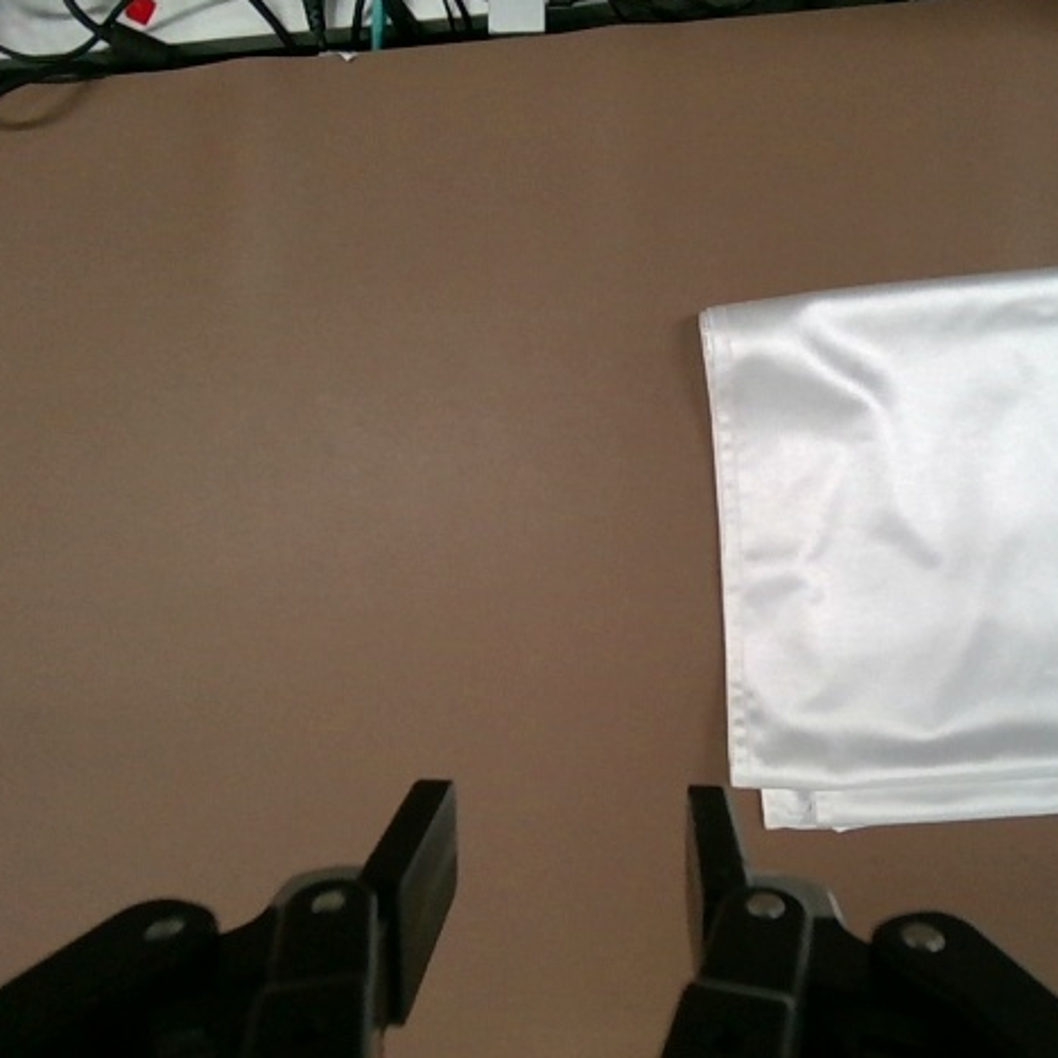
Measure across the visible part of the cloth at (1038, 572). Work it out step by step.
Physical span ≈ 35.0 cm
Edges: (1019, 275), (1055, 812)
Apparent span = √((1055 − 1019)² + (812 − 275)²) = 538 px
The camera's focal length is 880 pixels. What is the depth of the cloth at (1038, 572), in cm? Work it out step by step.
Distance from the camera = focal length × physical span / apparent span = 880 × 35.0 / 538 = 57.2 cm
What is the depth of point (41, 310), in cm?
61.3
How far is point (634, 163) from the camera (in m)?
0.589
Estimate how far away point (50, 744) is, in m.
0.615
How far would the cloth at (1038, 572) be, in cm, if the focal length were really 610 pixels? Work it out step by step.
Distance from the camera = focal length × physical span / apparent span = 610 × 35.0 / 538 = 39.7 cm
